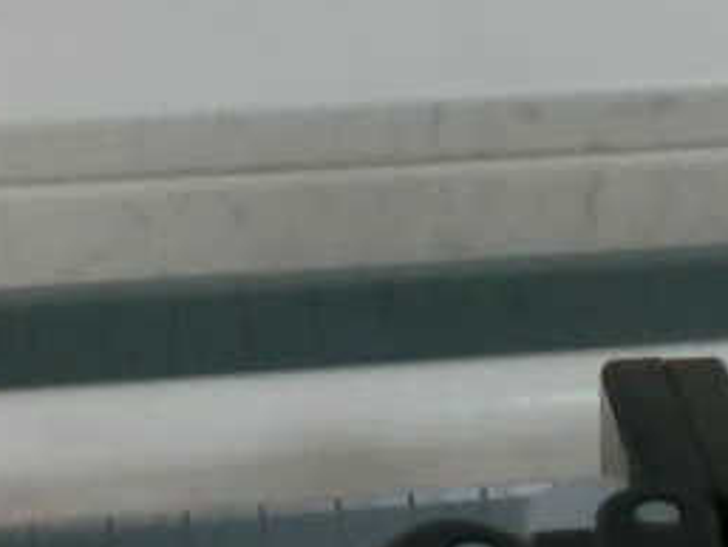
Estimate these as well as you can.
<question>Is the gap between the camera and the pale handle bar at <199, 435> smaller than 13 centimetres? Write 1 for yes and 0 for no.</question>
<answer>0</answer>
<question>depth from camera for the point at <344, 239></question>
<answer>28.9 centimetres</answer>
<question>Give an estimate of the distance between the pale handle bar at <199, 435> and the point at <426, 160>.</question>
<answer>5.9 centimetres</answer>
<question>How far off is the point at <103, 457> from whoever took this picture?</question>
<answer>25.6 centimetres</answer>
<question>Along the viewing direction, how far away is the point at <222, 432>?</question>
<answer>25.8 centimetres</answer>
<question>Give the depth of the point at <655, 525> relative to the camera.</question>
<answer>14.6 centimetres</answer>
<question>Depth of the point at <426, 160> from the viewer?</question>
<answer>27.8 centimetres</answer>
